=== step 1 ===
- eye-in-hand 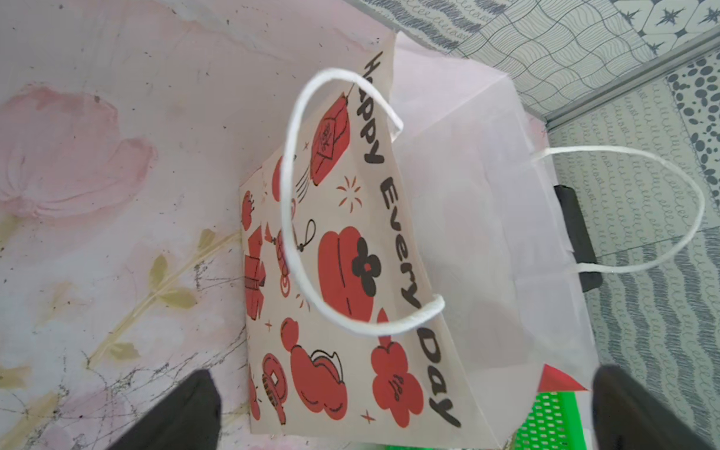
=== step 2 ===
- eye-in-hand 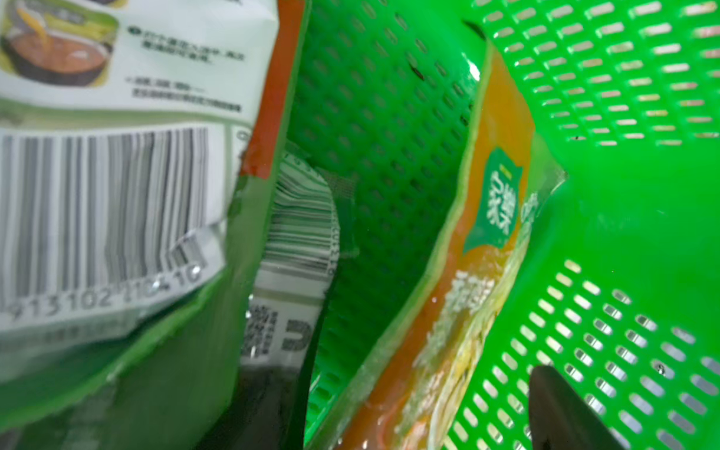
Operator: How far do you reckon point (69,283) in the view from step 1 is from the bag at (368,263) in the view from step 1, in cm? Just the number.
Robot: 24.1
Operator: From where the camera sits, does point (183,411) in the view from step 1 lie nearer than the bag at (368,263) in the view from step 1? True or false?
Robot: true
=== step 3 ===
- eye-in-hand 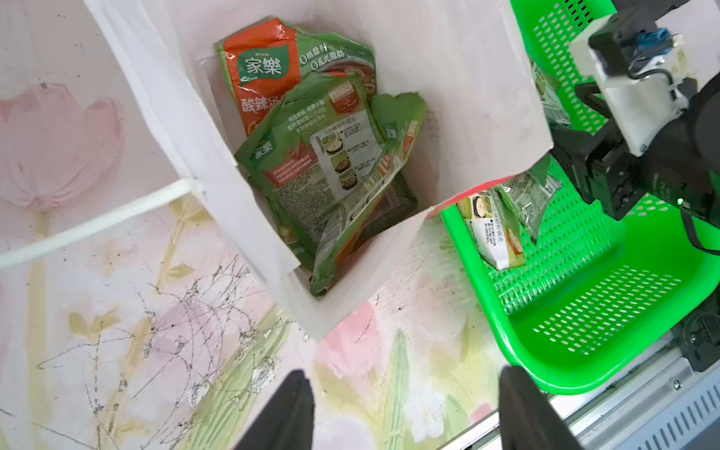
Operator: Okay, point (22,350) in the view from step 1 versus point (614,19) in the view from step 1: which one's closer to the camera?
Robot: point (22,350) in the view from step 1
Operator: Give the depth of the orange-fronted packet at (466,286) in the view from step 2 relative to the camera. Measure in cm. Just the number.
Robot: 9.2
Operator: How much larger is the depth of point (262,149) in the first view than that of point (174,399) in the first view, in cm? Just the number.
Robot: 35.7
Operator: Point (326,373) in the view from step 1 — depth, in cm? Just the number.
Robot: 27.1
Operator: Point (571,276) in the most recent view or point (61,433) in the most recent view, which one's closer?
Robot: point (61,433) in the most recent view
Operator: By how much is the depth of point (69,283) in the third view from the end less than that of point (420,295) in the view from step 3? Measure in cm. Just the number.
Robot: 7.5
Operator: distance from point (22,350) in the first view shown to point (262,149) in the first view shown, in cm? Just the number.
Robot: 24.0
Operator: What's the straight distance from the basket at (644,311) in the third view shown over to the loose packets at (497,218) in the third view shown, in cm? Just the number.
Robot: 17.2
